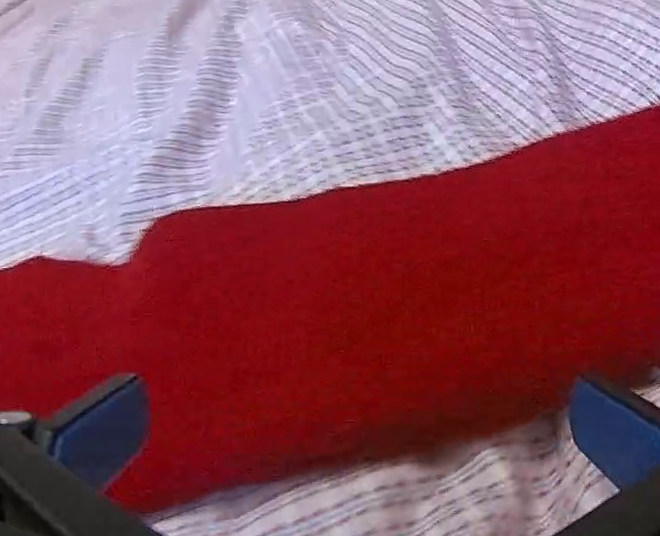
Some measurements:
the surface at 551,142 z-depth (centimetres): 25
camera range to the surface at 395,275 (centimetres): 22
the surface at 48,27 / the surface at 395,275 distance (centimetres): 74
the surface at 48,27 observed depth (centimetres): 77
